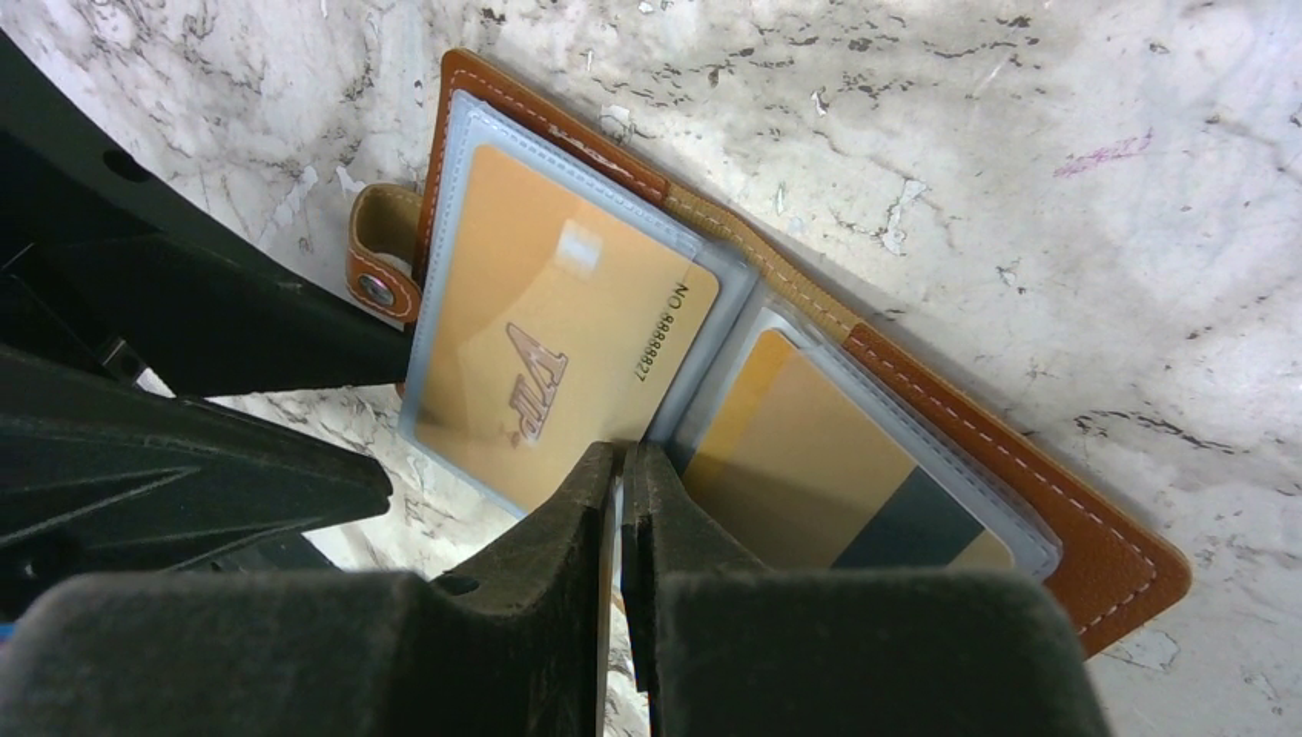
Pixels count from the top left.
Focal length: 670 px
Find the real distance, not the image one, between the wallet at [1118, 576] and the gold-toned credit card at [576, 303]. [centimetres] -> 10.4 cm
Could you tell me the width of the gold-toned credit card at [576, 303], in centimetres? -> 5.4 cm
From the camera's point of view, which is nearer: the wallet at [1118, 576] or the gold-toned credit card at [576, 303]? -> the wallet
